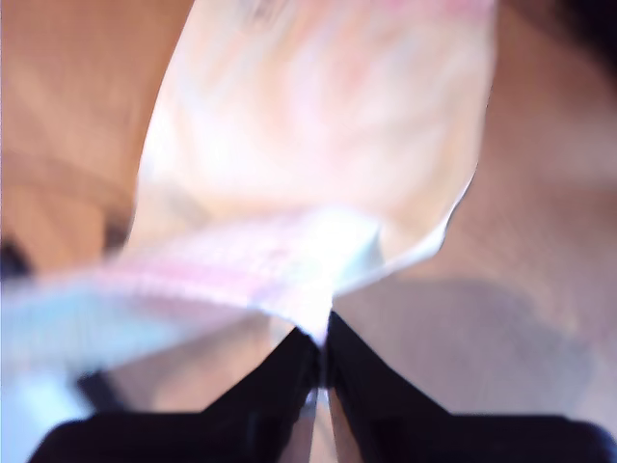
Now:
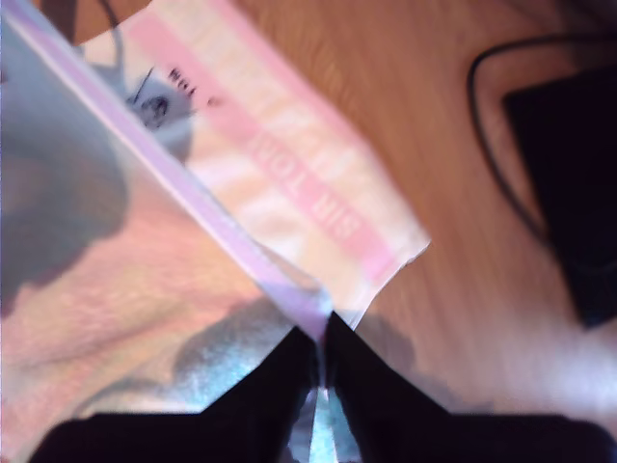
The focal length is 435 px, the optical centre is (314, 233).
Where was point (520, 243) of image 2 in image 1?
[559, 70]
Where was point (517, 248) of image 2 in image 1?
[557, 75]
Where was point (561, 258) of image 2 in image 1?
[602, 73]
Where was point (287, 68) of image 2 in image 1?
out of view
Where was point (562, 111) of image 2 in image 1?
out of view
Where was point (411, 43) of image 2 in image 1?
out of view
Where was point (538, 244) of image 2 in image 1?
[577, 67]
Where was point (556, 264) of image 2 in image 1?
[599, 81]
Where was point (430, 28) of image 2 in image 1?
out of view
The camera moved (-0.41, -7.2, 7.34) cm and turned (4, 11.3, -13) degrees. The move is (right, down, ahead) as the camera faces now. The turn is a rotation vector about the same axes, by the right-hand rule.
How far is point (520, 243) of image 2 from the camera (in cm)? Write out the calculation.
In image 1: (559, 70)
Lens distortion: small
Corrected for the turn = (559, 70) rotated by (-4, -11.3, 13) degrees = (476, 160)
Parallax in y = 160 − 243 = -83 px
Pixels from centre = 160 − 233 = -73 px
Depth = (focal length × move down − pixels from centre × move ahead) / parallax = (435 × (-7.2) − (-73) × 7.34) / (-83) = (-3132 − (-535.82)) / (-83) = -2596.18 / (-83) = 31.3 cm
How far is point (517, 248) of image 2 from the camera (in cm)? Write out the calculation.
In image 1: (557, 75)
Lens distortion: small
Corrected for the turn = (557, 75) rotated by (-4, -11.3, 13) degrees = (474, 164)
Parallax in y = 164 − 248 = -84 px
Pixels from centre = 164 − 233 = -69 px
Depth = (focal length × move down − pixels from centre × move ahead) / parallax = (435 × (-7.2) − (-69) × 7.34) / (-84) = (-3132 − (-506.46)) / (-84) = -2625.54 / (-84) = 31.3 cm
